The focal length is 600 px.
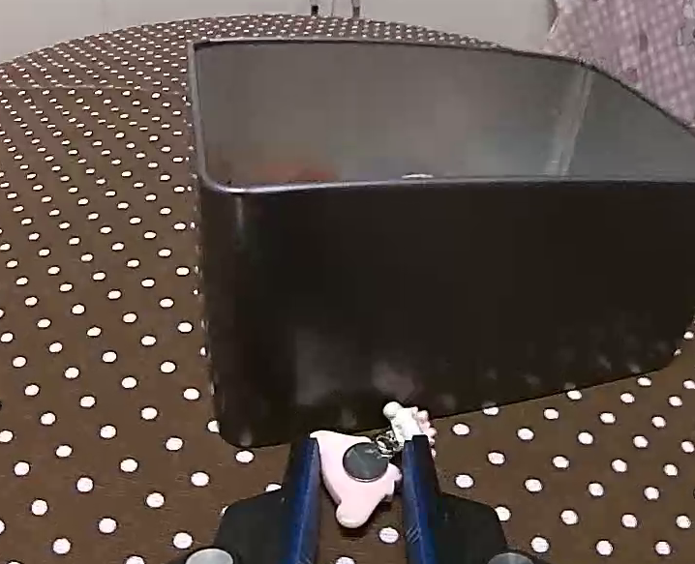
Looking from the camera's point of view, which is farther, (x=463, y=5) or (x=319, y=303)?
(x=463, y=5)

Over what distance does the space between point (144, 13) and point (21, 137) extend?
0.702m

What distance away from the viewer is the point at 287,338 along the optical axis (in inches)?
4.52

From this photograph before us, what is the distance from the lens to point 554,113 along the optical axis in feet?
0.674

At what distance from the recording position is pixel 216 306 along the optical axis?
0.109m

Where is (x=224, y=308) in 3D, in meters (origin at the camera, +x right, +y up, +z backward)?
(-0.023, -0.005, -0.108)

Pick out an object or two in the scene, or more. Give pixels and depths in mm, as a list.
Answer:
- pink charm (357, 494): 120 mm
- dark metal box (454, 287): 119 mm

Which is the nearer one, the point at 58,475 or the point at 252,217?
the point at 252,217

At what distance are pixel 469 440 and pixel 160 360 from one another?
0.082 m

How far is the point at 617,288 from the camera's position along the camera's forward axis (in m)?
0.135

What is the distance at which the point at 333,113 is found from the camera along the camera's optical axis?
186 mm

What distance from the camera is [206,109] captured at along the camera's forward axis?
0.561 ft

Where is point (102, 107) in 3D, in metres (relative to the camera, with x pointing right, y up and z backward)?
(-0.125, 0.090, -0.279)

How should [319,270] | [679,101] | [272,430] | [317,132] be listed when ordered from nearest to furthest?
[319,270] < [272,430] < [317,132] < [679,101]

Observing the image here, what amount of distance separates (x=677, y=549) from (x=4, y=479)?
0.526ft

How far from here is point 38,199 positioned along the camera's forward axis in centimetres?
20.8

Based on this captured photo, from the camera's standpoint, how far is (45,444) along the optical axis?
0.413 ft

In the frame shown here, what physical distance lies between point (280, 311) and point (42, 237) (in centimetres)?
12.5
